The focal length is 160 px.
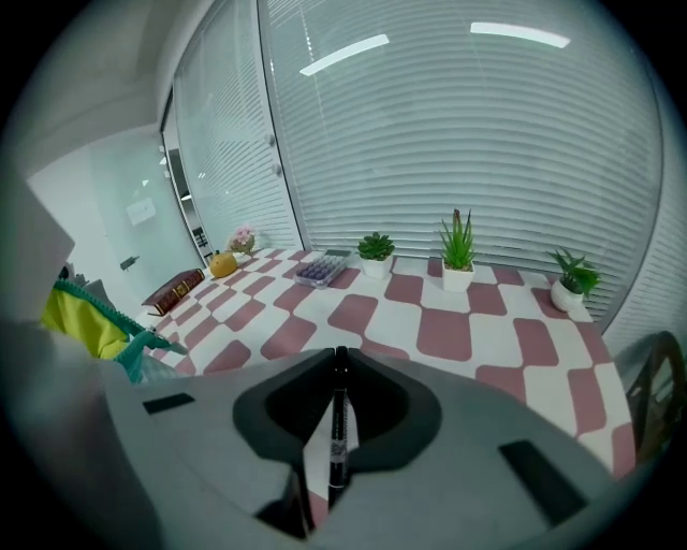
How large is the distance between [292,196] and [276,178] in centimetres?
9.7

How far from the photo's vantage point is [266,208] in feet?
1.909

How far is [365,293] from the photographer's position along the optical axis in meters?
0.293

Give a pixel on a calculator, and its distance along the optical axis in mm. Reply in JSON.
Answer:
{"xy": [319, 269], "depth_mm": 345}

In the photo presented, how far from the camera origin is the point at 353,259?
1.365 ft

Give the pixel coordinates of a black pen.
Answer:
(337,430)

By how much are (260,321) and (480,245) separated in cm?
48.4

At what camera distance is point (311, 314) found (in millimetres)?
269

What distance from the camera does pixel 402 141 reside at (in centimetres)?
27.6

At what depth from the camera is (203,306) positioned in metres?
0.342

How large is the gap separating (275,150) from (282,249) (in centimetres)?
34.5

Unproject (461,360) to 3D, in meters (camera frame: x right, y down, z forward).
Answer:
(0.135, 0.103, 0.151)

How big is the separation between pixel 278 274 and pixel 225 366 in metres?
0.269

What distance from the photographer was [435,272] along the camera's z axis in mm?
311

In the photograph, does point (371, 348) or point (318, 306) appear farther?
point (318, 306)

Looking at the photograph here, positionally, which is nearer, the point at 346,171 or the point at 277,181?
the point at 346,171

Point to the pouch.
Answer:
[94,323]

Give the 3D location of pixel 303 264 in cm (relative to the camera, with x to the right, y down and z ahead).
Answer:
(-11.8, -2.1, 45.0)

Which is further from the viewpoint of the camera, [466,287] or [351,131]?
[351,131]

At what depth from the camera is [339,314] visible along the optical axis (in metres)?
0.259
